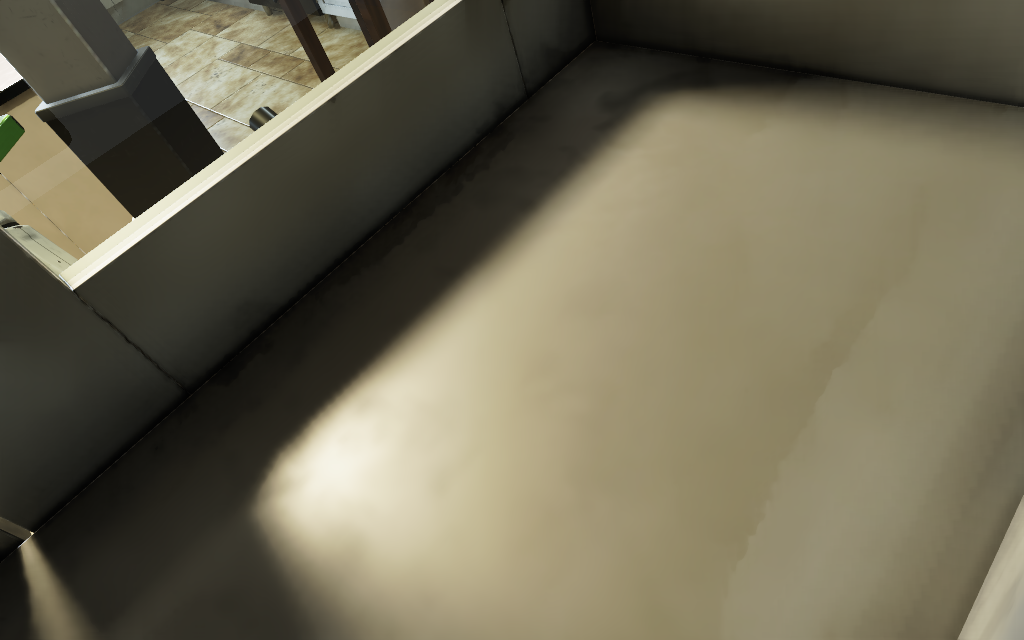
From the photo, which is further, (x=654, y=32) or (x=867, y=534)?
(x=654, y=32)

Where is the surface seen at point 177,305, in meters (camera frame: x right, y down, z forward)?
(-0.152, -0.007, 0.291)

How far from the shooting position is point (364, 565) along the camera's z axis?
229 millimetres

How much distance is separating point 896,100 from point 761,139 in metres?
0.066

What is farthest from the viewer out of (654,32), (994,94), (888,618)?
(654,32)

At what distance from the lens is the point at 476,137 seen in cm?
38.7

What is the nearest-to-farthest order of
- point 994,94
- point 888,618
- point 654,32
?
point 888,618 < point 994,94 < point 654,32

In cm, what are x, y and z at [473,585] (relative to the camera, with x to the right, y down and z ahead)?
(-1.3, 8.9, 21.5)

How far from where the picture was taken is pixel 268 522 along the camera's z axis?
0.252 metres

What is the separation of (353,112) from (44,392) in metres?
0.184

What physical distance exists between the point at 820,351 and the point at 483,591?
0.486 feet

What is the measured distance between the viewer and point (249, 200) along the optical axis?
0.297 m

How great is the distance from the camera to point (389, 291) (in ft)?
1.051

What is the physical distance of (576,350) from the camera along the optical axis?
0.873 ft

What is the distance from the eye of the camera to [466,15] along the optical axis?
34.7 cm

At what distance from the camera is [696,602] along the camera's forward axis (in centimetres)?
19.4

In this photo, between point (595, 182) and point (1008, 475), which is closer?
point (1008, 475)

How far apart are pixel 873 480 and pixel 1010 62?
8.22 inches

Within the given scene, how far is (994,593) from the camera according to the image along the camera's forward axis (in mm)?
151

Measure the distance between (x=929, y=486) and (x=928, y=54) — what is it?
0.214 m

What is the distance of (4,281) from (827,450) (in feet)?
0.987

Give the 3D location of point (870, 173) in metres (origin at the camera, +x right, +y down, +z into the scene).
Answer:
(0.160, -0.065, 0.287)

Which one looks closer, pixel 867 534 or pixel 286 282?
pixel 867 534
